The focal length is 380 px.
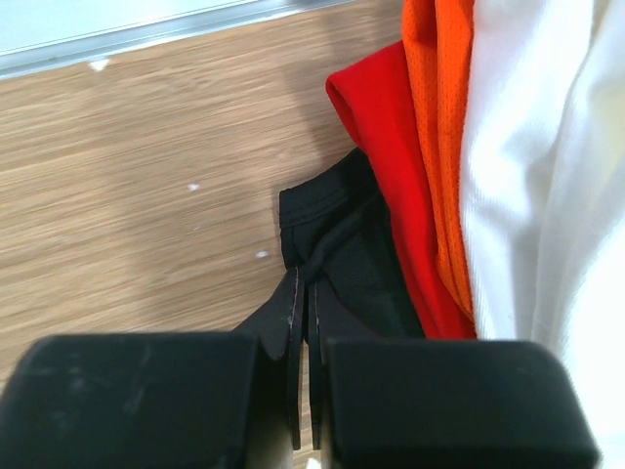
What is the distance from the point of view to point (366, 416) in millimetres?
31

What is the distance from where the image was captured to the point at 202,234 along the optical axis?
5.88 inches

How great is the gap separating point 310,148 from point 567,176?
0.291 ft

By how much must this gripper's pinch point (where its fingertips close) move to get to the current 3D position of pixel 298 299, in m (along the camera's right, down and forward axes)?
(-0.002, 0.001, -0.039)

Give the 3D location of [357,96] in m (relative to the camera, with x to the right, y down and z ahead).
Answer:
(0.014, -0.045, 0.125)

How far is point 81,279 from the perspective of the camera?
144 millimetres

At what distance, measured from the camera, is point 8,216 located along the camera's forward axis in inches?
5.54

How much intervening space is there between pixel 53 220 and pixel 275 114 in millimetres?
94

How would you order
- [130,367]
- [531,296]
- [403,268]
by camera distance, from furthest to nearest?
1. [403,268]
2. [531,296]
3. [130,367]

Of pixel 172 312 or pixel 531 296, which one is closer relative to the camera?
pixel 531 296

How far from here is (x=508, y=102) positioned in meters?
0.111

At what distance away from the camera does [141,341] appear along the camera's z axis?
0.114 ft

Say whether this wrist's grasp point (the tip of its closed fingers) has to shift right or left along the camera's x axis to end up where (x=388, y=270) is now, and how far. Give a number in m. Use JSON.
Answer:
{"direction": "right", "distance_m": 0.032}

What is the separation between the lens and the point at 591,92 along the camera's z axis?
4.30 inches

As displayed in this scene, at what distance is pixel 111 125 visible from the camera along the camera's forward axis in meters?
0.144

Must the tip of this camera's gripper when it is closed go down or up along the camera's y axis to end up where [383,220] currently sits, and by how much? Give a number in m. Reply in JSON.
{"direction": "up", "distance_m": 0.023}

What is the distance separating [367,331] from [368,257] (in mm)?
63

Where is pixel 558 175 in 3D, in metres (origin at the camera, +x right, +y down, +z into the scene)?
(0.070, -0.017, 0.108)

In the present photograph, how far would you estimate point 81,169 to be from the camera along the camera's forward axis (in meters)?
0.143

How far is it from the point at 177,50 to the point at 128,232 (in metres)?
0.073

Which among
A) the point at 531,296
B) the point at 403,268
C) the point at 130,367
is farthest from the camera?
the point at 403,268

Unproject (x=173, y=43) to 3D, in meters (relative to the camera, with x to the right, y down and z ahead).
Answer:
(-0.055, -0.074, 0.147)

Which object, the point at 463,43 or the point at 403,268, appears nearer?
the point at 463,43

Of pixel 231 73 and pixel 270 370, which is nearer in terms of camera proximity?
pixel 270 370

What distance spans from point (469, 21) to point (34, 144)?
0.515ft

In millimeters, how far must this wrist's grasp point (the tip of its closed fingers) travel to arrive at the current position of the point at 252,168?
49
